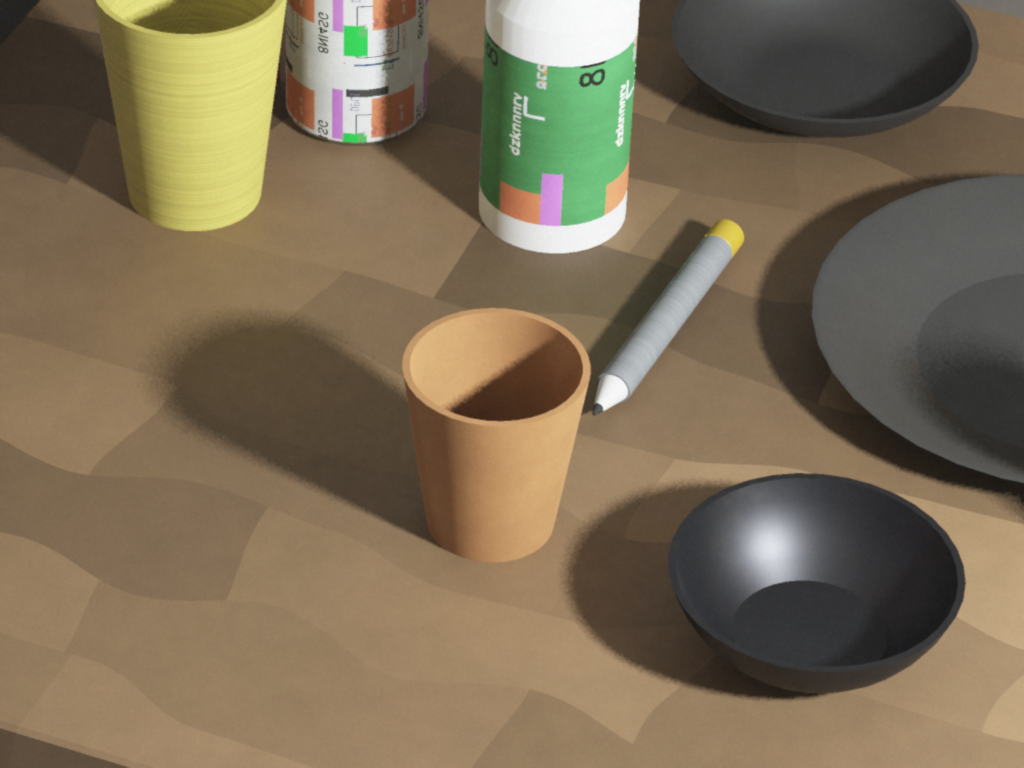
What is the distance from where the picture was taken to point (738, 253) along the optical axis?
1.717 meters

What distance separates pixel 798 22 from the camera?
72.84 inches

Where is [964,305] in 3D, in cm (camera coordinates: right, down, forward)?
(20.0, -3.5, 168.6)

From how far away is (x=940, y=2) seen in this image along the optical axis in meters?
1.829

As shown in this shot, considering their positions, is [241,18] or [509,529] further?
[241,18]

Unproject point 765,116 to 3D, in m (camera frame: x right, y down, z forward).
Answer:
(0.117, -0.123, 1.753)

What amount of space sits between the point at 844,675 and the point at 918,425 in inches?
7.05

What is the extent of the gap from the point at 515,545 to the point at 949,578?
176mm

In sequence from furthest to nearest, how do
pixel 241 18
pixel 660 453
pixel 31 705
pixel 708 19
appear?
1. pixel 708 19
2. pixel 241 18
3. pixel 660 453
4. pixel 31 705

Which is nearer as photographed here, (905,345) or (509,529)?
(509,529)

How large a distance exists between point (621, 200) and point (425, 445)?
0.242m

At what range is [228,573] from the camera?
153.9cm

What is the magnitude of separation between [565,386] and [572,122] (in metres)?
0.171

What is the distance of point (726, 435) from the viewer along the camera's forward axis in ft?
5.305

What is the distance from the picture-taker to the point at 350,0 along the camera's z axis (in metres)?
1.716

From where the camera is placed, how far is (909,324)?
5.482 feet

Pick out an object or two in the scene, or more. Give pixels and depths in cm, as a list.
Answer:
- cup (494,464): 150.6 cm
- marker (667,315): 165.6 cm

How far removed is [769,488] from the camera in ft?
5.044
